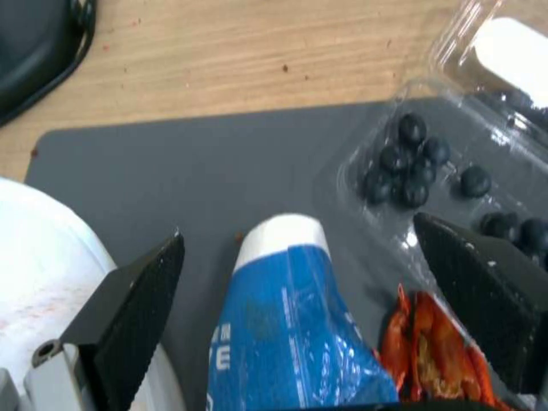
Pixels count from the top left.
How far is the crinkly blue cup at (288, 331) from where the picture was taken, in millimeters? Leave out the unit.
137
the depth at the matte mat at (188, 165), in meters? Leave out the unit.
0.234
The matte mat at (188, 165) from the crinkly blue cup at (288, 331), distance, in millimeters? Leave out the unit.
145
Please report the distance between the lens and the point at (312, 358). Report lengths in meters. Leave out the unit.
0.129
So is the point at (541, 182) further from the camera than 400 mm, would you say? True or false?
False.
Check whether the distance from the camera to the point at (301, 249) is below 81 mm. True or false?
False.
